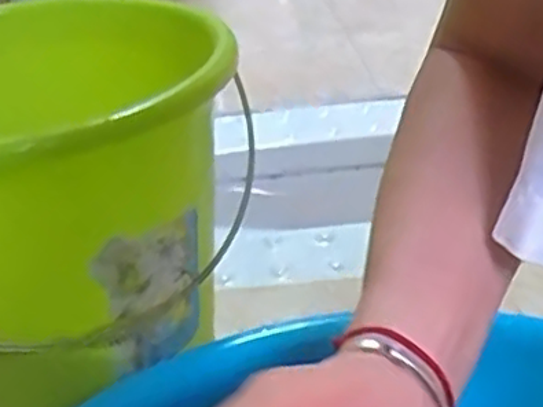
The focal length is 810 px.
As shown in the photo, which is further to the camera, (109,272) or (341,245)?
(341,245)

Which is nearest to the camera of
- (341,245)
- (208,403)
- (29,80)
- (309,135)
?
(208,403)

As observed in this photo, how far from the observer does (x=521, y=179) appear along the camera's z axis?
0.327 meters

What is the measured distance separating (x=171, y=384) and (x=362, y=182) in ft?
2.426

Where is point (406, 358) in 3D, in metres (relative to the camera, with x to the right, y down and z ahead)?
(0.046, 0.053, 0.284)

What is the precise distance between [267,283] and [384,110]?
416mm

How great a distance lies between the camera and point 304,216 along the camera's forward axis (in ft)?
3.657

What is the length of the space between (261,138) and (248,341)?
0.672m

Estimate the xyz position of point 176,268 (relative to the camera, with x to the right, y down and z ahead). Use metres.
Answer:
(-0.064, 0.044, 0.548)

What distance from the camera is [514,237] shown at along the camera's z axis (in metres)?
0.328

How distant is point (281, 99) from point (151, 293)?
0.788m

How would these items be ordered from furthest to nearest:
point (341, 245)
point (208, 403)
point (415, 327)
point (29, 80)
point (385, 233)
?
point (341, 245) → point (29, 80) → point (208, 403) → point (385, 233) → point (415, 327)

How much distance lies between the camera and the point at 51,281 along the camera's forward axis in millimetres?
533

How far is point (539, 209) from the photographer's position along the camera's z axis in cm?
31.9

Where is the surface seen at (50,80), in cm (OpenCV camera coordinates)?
(-23.7, -13.2, 84.8)

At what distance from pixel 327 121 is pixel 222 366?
73.9 cm

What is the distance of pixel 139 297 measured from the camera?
52.8cm

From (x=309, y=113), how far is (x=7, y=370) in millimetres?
725

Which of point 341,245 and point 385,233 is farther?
point 341,245

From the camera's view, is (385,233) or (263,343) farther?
(263,343)

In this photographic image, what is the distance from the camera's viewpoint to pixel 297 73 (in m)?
1.342

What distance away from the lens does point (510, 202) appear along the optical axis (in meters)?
0.331

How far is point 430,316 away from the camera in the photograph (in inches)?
11.86
